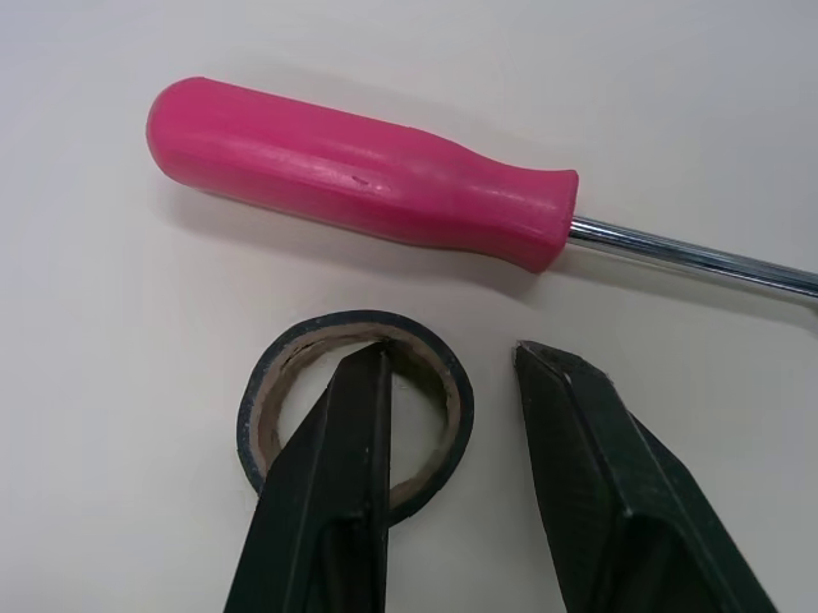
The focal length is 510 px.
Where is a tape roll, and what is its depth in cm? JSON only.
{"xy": [422, 356], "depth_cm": 9.6}
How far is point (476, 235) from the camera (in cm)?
9.5
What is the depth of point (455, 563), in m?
0.087
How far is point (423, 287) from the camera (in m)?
0.104
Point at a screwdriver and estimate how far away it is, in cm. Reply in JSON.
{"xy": [334, 166], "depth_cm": 9.2}
